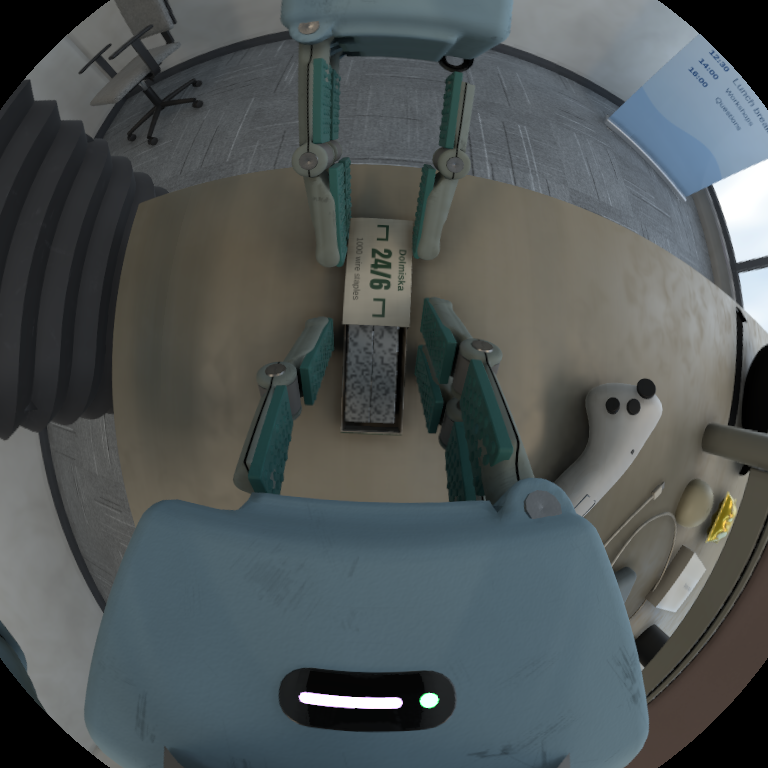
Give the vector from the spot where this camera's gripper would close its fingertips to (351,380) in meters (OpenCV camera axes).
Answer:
(-0.013, 0.013, 0.016)

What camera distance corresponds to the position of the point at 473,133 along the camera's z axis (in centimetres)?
85.4

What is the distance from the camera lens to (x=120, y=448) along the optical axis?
157mm

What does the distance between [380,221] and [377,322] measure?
58 mm

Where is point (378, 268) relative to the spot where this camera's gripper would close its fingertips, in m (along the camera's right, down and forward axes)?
(0.001, -0.045, 0.010)

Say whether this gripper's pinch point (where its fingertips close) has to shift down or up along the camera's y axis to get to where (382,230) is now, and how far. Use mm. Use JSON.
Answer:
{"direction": "up", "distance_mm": 68}

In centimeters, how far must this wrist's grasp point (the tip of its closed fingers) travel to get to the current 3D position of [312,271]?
6.9

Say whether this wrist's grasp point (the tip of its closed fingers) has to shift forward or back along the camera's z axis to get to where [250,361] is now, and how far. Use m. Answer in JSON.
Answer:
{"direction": "forward", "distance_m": 0.028}

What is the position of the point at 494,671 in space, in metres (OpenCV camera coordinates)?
(0.013, 0.033, 0.019)

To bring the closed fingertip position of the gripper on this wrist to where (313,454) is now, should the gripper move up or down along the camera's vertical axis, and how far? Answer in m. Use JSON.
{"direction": "down", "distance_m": 0.057}

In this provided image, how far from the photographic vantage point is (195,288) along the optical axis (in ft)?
0.501

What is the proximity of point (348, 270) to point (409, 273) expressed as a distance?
3.2 centimetres

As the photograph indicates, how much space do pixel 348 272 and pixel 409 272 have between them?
3.2 cm

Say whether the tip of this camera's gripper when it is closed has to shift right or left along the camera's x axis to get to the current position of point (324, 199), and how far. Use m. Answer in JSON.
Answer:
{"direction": "left", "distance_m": 0.021}

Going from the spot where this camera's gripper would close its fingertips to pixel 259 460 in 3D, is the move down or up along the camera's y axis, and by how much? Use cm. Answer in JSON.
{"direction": "down", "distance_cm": 3.4}

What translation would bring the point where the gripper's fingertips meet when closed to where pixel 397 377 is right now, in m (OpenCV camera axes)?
(0.011, 0.011, 0.030)

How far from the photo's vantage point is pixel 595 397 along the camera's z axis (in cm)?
14.4

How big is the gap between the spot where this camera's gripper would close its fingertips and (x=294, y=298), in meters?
0.066

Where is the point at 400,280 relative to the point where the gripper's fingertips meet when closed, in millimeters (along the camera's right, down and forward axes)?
(12, -39, 11)

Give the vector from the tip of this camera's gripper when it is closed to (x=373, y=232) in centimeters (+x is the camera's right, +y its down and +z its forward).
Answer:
(-0.2, -6.7, 0.8)
